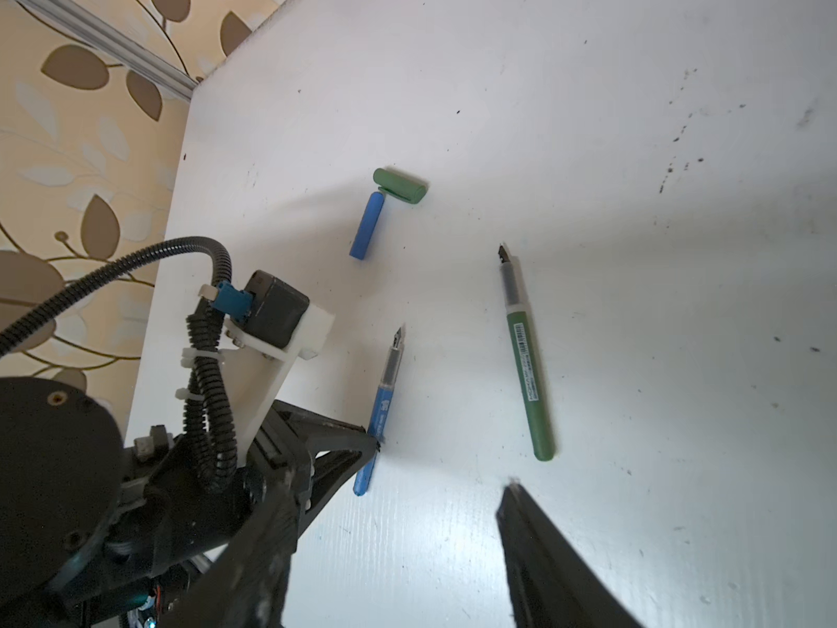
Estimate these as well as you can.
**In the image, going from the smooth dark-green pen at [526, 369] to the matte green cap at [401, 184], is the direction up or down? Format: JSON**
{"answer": "up"}

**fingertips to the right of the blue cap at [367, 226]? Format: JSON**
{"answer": true}

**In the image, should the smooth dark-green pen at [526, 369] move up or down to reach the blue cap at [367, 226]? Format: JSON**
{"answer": "up"}

